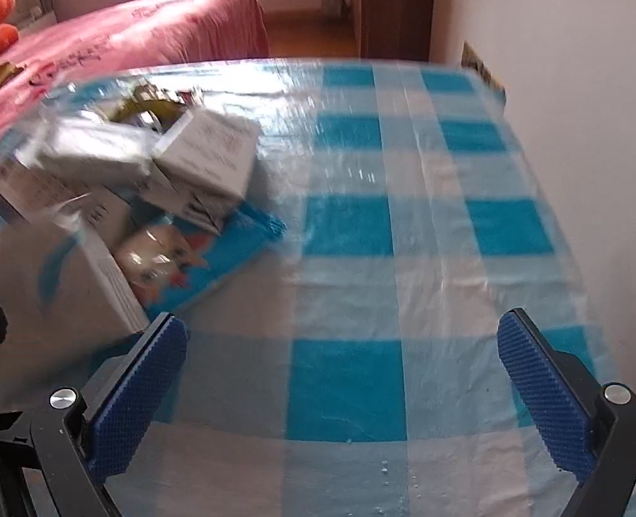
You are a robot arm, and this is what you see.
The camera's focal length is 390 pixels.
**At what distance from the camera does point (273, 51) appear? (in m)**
1.904 meters.

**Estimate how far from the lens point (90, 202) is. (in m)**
0.218 meters.

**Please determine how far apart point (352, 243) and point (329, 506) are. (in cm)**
15.4 centimeters.

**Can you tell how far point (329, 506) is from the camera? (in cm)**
14.5 centimeters.

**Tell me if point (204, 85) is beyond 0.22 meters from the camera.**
Yes.

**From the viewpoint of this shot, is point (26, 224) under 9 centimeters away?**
No.

